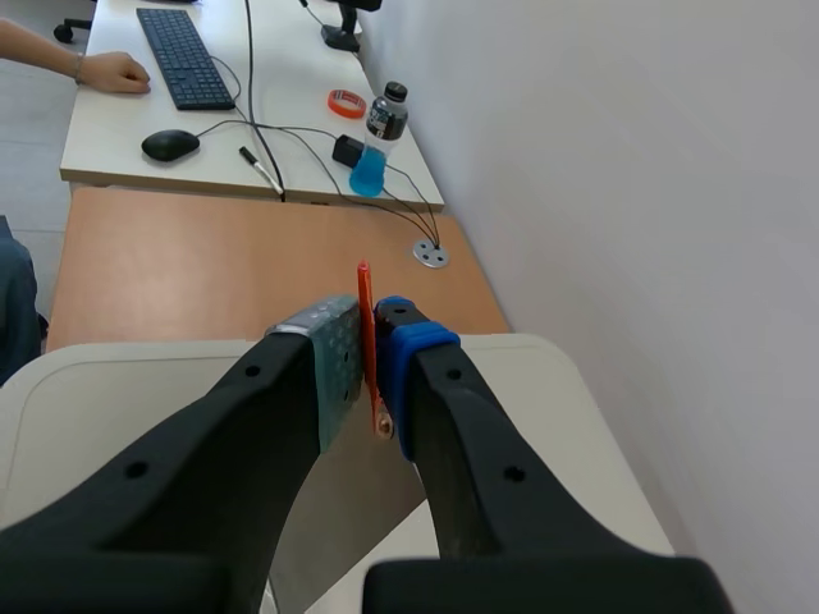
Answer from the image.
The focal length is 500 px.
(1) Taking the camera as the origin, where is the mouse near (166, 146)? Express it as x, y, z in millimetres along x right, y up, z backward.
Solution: (-435, 275, -864)
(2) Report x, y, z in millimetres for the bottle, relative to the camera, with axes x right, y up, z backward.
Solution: (-50, 328, -870)
